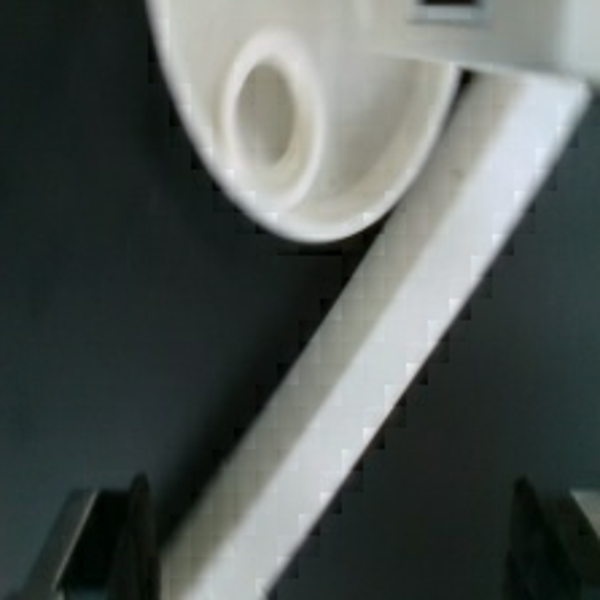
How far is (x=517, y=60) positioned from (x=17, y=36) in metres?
0.148

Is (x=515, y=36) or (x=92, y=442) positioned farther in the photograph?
(x=92, y=442)

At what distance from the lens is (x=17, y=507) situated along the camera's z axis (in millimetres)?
167

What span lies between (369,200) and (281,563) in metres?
0.083

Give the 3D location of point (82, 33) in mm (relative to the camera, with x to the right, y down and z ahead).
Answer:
(-73, -50, 143)

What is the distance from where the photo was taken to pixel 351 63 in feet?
0.495

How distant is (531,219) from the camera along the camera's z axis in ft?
0.634

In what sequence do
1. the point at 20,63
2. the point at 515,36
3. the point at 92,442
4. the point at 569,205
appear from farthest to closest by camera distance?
the point at 569,205, the point at 92,442, the point at 20,63, the point at 515,36

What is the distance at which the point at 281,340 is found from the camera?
7.01 inches

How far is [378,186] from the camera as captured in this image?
147 millimetres

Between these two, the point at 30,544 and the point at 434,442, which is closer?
the point at 30,544

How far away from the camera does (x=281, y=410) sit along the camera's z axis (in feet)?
0.573

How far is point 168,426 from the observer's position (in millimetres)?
174

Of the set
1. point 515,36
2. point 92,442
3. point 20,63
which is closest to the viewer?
point 515,36

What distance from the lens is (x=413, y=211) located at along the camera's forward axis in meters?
0.162

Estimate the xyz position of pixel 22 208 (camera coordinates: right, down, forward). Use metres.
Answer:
(-0.096, -0.018, 0.148)

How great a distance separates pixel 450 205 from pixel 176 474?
0.407 ft

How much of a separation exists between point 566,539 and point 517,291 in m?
0.142

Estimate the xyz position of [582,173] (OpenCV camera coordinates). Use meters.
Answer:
(0.130, -0.033, 0.195)

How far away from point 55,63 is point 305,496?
0.396ft

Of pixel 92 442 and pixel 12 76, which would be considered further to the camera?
pixel 92 442

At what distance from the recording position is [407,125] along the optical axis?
15.3 cm

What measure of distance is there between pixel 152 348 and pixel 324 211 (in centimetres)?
7.5
